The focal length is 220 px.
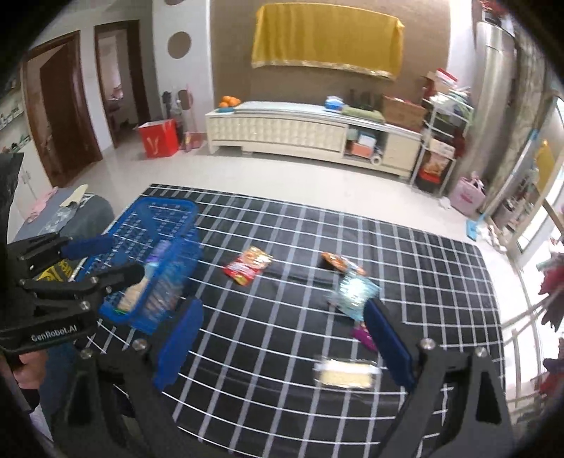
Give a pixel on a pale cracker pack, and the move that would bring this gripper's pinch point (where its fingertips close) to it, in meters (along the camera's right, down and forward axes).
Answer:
(132,296), offset (-0.304, 0.077, 0.217)

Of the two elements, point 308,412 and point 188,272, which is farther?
point 188,272

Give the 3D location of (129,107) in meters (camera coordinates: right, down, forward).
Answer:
(-2.727, -2.350, 2.550)

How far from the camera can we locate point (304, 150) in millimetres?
1578

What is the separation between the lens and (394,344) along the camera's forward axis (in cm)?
7.3

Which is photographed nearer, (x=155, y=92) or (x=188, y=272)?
(x=188, y=272)

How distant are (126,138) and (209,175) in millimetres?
2419

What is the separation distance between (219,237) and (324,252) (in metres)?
0.242

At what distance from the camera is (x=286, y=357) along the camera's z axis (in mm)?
315

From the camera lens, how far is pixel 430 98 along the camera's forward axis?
100.9 cm

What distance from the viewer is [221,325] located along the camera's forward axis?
0.348 metres

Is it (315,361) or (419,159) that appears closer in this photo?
(315,361)

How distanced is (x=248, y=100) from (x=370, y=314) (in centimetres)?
208.9

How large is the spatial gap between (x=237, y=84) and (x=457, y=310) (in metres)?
2.161

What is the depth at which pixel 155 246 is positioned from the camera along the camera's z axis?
0.460m

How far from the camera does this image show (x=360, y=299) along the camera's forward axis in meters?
0.355

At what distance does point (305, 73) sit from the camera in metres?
1.381

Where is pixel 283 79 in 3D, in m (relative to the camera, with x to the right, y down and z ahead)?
(0.004, -1.360, 1.461)
